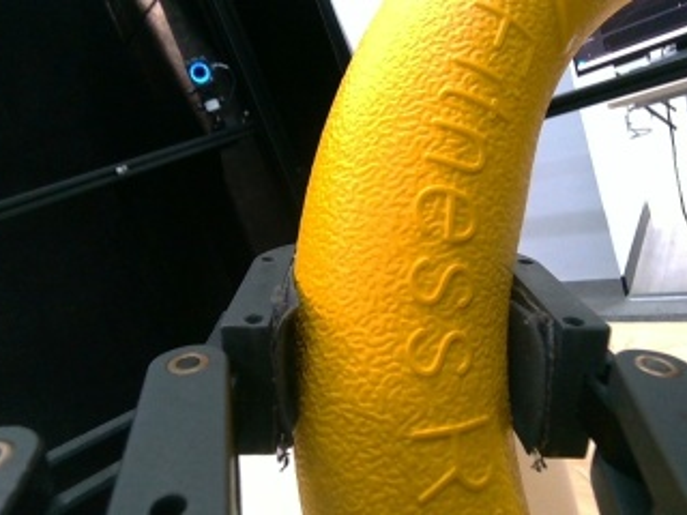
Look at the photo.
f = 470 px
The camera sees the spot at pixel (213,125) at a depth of one hundred forty-five centimetres.
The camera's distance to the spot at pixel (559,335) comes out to seven centimetres.
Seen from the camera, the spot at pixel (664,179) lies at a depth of one hundred sixty-seven centimetres.
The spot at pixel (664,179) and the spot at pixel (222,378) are two hundred three centimetres apart.
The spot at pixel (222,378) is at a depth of seven centimetres.
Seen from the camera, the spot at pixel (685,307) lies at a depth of one hundred forty-three centimetres.
